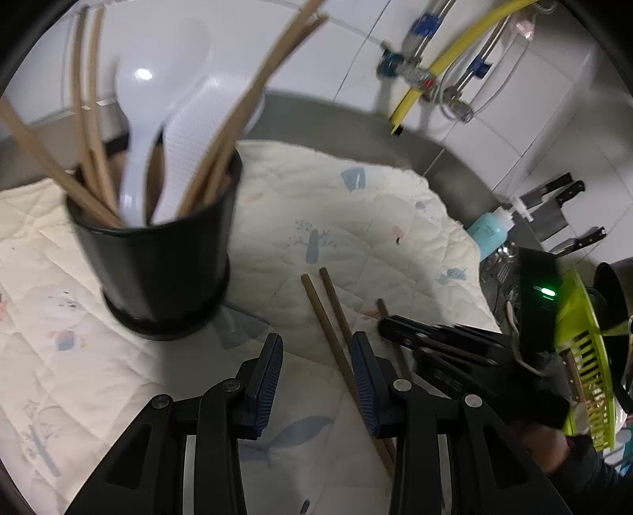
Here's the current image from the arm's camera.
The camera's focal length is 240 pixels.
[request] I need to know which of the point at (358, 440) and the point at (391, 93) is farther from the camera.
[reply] the point at (391, 93)
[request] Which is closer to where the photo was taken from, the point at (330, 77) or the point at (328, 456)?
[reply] the point at (328, 456)
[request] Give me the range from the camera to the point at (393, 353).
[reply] 218 millimeters
